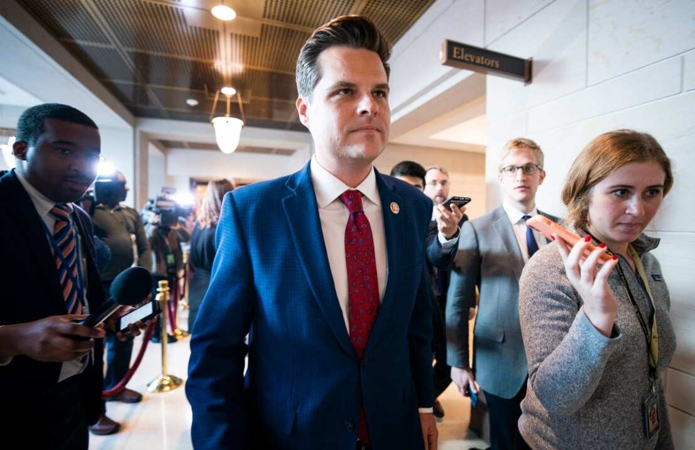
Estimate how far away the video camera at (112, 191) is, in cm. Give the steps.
Edge pixels: (112, 174), (112, 205)
Actual span ≈ 28.2 cm
Apparent span = 205 − 174 = 31 px
Focal length ≈ 340 px
Distance = focal length × actual span ÷ apparent span = 340 × 28.2 ÷ 31 = 309.3 cm
